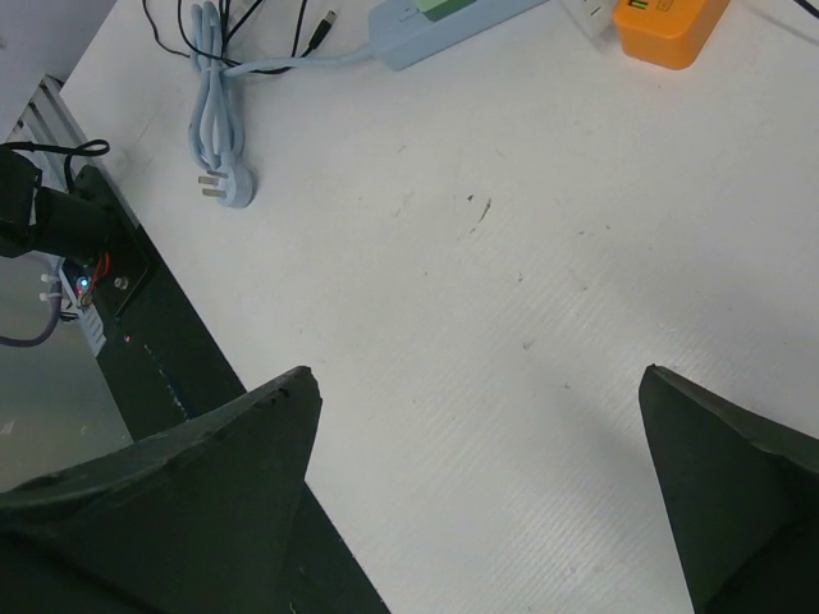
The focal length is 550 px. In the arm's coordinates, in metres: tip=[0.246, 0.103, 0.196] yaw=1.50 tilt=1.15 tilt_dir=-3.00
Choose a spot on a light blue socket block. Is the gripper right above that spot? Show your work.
Light blue socket block: at (407, 37)
Going straight down, the gripper lands at: (623, 407)
Gap right in the image ≈ -0.132 m
Gap up in the image ≈ 0.263 m
Image right, in the arm's axes = (cos(yaw), sin(yaw)) = (cos(1.50), sin(1.50)) = (0.071, 0.997)
Image up, in the arm's axes = (-sin(yaw), cos(yaw)) = (-0.997, 0.071)
Move = gap right * image right + gap up * image up = -0.132 * (0.071, 0.997) + 0.263 * (-0.997, 0.071) = (-0.272, -0.113) m
New position = tip + move = (0.246, 0.103) + (-0.272, -0.113) = (-0.026, -0.010) m
Distance to move = sqrt((-0.272)^2 + (-0.113)^2) = 0.295 m
Lined up (within 0.02 m)? 0.295 >= 0.02, so no
